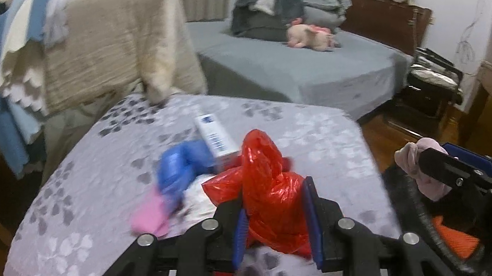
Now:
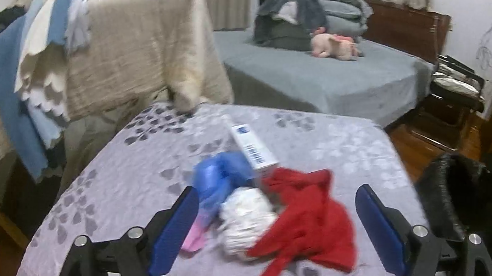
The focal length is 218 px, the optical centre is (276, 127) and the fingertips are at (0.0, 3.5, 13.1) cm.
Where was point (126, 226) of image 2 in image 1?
[100, 215]
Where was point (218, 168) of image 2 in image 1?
[181, 156]
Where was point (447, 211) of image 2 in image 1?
[413, 200]
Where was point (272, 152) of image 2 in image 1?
[235, 141]
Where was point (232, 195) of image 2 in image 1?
[195, 182]
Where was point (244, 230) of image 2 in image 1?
[202, 214]
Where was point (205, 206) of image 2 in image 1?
[168, 193]
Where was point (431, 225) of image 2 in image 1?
[398, 213]
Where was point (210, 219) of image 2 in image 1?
[174, 206]
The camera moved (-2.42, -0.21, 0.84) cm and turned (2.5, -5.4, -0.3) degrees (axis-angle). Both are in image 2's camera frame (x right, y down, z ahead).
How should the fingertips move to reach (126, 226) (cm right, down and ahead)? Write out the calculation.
In image 1: (100, 215)
Lens distortion: too large to triangulate
Depth ≈ 20.7 cm
Right of the camera ≈ -19.3 cm
Down from the camera ≈ 12.7 cm
Offset = (right, down, depth) − fingertips = (-19.3, 12.7, 20.7) − (0.0, 3.5, 13.1) = (-19.3, 9.2, 7.6) cm
Between the fingers? no
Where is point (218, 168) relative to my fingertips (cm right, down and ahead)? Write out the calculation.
In image 1: (181, 156)
Lens distortion: too large to triangulate
Depth ≈ 24.0 cm
Right of the camera ≈ -6.7 cm
Down from the camera ≈ 4.7 cm
Offset = (right, down, depth) − fingertips = (-6.7, 4.7, 24.0) − (0.0, 3.5, 13.1) = (-6.7, 1.2, 10.9) cm
Between the fingers? no
